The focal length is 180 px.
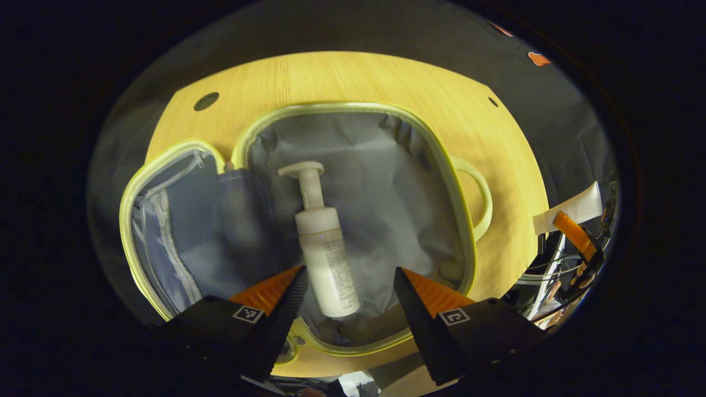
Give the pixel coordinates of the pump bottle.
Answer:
[325,248]

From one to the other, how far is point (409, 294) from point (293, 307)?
7.9cm

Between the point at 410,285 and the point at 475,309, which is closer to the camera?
the point at 475,309

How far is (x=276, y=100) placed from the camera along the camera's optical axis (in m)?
0.24

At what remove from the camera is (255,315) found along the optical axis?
0.197 feet

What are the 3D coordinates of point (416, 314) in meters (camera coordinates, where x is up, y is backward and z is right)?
(-0.075, -0.079, 0.038)

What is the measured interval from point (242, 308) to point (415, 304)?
99 millimetres

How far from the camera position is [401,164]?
0.746ft

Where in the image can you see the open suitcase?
(441, 165)

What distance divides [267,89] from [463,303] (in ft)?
1.39

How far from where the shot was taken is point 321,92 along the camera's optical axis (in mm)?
265

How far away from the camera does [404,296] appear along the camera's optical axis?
10.6 cm

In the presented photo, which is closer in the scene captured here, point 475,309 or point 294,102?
point 475,309

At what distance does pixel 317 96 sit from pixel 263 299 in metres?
0.34

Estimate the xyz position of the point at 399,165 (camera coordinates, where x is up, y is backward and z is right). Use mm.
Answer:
(57, -228, 63)

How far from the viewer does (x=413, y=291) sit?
0.318 feet

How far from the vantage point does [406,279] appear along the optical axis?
0.378 ft

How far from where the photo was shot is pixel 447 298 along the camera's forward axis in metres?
0.08
